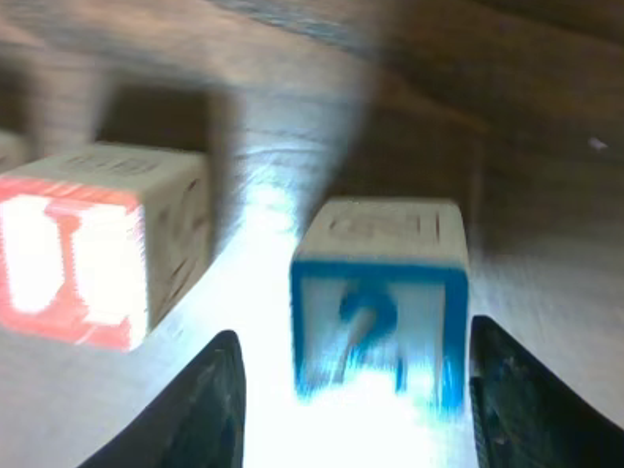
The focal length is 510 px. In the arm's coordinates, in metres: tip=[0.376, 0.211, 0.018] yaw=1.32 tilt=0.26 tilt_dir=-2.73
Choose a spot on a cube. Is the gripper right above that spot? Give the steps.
Cube: at (97, 215)
Spot straight below the gripper: (341, 370)
Offset right in the picture ≈ -0.041 m
Offset up in the picture ≈ 0.030 m
Picture right, in the arm's axes = (cos(yaw), sin(yaw)) = (cos(1.32), sin(1.32)) = (0.248, 0.969)
Picture up, in the arm's axes = (-sin(yaw), cos(yaw)) = (-0.969, 0.248)
Move = offset right * picture right + offset up * picture up = -0.041 * (0.248, 0.969) + 0.030 * (-0.969, 0.248) = (-0.039, -0.032) m
Target = tip + move = (0.376, 0.211) + (-0.039, -0.032) = (0.337, 0.179) m
Length of the move = sqrt((-0.039)^2 + (-0.032)^2) = 0.050 m
Lined up (within 0.02 m)? 0.050 >= 0.02, so no
